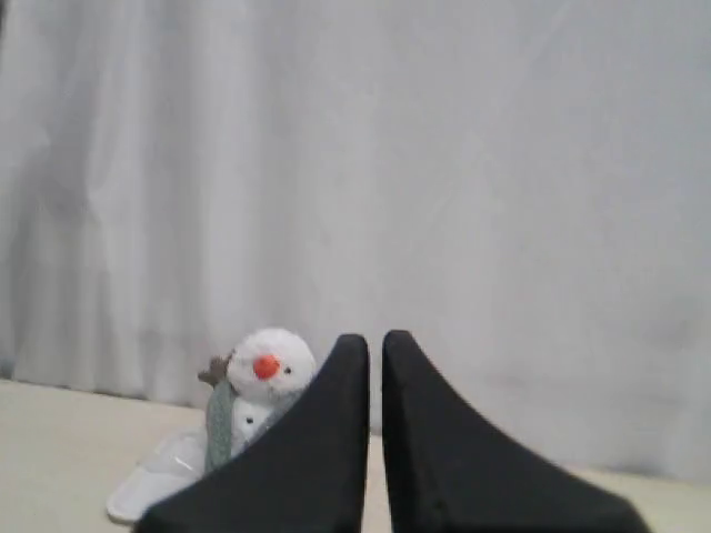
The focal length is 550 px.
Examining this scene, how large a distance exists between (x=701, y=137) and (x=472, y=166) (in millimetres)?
276

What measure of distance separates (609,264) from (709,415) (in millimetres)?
240

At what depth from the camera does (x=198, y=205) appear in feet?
2.74

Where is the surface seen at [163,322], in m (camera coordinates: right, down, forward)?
(-0.306, 0.125, 0.881)

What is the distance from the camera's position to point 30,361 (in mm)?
933

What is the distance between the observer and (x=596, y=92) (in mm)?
701

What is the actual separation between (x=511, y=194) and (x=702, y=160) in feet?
0.75

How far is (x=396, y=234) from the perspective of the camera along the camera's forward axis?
0.78 metres

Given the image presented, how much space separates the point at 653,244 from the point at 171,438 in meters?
0.71

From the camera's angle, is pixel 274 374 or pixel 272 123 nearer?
pixel 274 374

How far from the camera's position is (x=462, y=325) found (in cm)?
78.3

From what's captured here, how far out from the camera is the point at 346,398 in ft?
0.28

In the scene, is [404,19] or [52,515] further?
[404,19]

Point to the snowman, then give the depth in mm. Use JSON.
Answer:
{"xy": [272, 368], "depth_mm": 671}

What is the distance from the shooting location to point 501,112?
72.8 centimetres

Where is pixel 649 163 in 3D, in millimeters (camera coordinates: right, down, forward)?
(373, -102, 699)

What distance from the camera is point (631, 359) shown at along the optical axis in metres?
0.74

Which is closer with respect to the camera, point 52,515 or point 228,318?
point 52,515
